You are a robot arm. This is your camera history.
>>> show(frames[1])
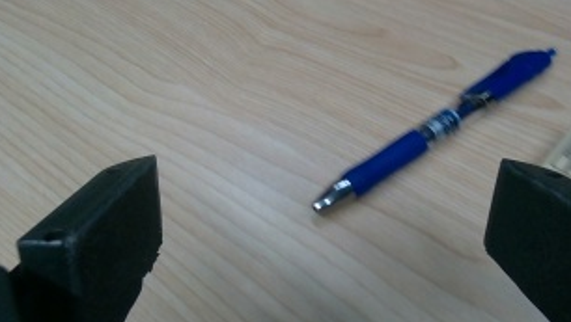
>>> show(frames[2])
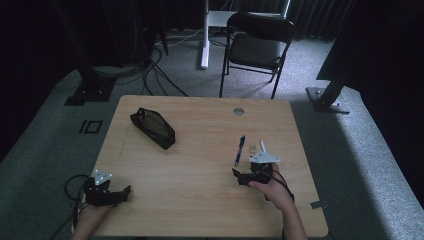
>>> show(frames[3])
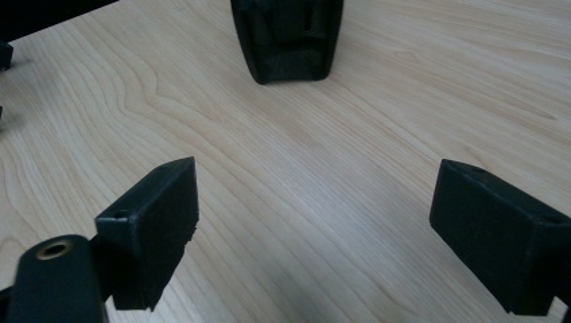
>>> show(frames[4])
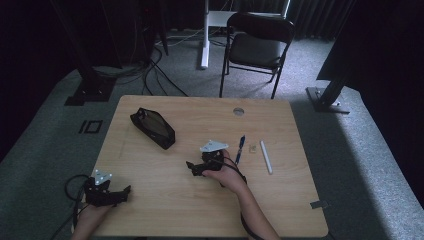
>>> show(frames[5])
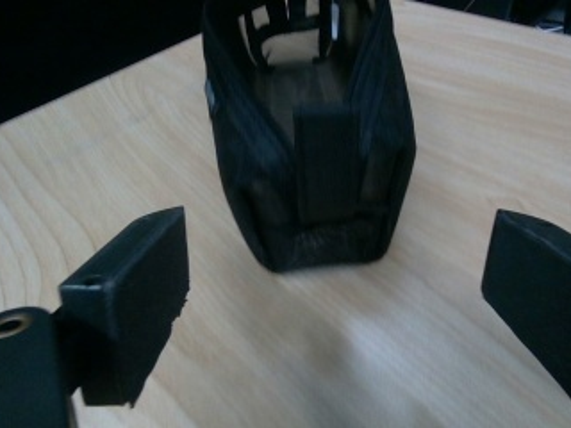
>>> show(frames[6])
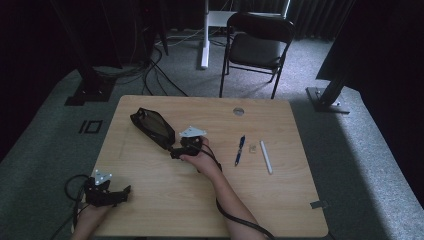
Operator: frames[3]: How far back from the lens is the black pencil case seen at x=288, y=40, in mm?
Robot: 193 mm.
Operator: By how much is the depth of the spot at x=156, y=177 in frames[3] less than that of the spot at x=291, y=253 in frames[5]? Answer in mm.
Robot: 80 mm.
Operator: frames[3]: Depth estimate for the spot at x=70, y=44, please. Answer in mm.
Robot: 285 mm.
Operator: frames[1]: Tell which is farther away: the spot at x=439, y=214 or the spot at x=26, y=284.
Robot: The spot at x=439, y=214.
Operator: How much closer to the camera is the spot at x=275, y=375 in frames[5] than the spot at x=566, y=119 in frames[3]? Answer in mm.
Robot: 36 mm.
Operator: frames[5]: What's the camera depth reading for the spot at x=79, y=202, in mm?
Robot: 221 mm.
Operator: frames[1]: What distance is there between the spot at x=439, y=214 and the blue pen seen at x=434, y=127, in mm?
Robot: 37 mm.
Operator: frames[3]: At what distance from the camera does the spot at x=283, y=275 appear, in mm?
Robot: 133 mm.
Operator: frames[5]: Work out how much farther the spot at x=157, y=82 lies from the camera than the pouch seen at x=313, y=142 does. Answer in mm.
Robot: 188 mm.
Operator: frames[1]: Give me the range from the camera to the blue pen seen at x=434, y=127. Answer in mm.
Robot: 168 mm.
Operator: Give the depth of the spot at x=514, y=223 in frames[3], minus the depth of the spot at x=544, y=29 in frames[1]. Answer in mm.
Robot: -155 mm.
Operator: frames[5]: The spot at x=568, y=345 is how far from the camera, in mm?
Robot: 71 mm.
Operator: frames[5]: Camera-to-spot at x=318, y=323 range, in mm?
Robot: 153 mm.
